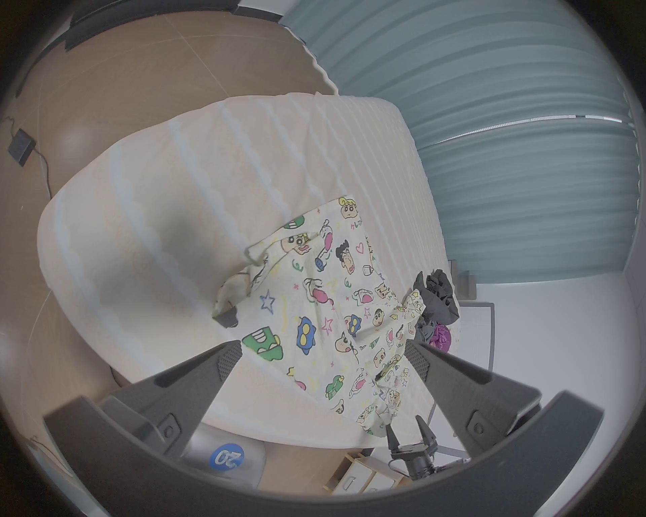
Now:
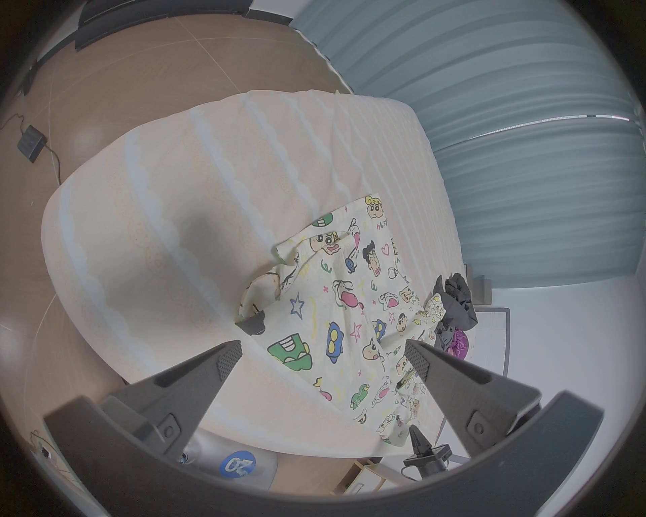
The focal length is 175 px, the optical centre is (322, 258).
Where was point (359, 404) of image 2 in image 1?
[335, 394]
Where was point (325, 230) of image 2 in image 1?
[296, 231]
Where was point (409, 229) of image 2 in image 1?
[386, 227]
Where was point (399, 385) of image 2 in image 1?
[377, 377]
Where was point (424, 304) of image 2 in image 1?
[402, 300]
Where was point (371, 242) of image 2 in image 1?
[345, 242]
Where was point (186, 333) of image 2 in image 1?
[170, 327]
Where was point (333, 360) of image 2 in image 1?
[305, 352]
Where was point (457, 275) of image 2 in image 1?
[439, 271]
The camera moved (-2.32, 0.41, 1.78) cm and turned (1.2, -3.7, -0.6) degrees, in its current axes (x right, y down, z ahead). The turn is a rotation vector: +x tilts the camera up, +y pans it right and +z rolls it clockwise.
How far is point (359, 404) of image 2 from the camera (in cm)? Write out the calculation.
Same point in image 1: (335, 394)
Lens distortion: too large to triangulate
Depth ≈ 22.2 cm
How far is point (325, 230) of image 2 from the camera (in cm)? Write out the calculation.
Same point in image 1: (296, 231)
Lens distortion: small
Corrected for the turn = (296, 231) rotated by (-1.2, 3.7, 0.6) degrees = (308, 235)
Parallax in x = 308 - 325 = -17 px
Pixels from centre = 308 - 322 = -14 px
Depth = (focal length * move right - pixels from centre * move ahead) / parallax = (175 * (-2.32) - (-14) * 1.78) / (-17) = (-406 - (-24.92)) / (-17) = -381.08 / (-17) = 22.4 cm
